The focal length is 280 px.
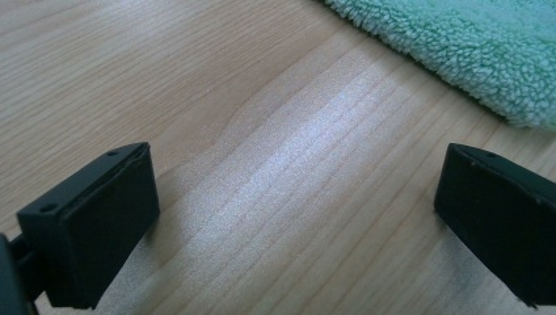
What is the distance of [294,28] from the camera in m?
0.127

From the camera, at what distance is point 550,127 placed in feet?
0.332

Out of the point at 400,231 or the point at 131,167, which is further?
the point at 400,231

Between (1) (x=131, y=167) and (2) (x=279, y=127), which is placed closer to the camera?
(1) (x=131, y=167)

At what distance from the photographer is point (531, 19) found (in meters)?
0.113

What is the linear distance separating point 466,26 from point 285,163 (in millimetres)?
88

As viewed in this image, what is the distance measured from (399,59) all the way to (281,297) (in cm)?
10.4

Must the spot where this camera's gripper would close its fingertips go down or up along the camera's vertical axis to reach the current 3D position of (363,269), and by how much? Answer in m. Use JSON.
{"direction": "down", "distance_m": 0.029}

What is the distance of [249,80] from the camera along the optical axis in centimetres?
11.5

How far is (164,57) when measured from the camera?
0.393ft

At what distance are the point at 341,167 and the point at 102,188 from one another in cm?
7.3

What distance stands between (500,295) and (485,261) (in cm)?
2.8

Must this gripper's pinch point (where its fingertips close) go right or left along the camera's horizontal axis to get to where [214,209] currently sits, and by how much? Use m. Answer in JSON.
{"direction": "left", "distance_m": 0.031}

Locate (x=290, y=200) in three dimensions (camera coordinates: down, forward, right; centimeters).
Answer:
(1.5, 9.6, 0.5)

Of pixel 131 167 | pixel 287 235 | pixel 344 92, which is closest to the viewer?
pixel 131 167

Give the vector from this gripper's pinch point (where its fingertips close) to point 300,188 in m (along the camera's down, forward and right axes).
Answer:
(0.004, -0.014, -0.002)

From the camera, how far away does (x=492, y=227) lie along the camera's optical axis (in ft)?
0.220

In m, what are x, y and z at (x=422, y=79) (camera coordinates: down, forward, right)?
(-0.032, 0.117, 0.061)

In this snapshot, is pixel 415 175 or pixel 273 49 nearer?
pixel 415 175

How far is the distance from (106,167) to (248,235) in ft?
0.151

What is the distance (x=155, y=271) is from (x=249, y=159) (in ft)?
0.153

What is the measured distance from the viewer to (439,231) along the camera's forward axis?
9.3cm

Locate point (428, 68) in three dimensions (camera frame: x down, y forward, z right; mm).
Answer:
(-37, 119, 64)

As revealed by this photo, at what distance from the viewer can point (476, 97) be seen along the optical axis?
111mm

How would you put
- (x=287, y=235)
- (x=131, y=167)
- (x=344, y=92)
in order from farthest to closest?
(x=344, y=92)
(x=287, y=235)
(x=131, y=167)

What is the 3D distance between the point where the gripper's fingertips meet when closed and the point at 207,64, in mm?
60

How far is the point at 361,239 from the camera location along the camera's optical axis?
9.2 centimetres
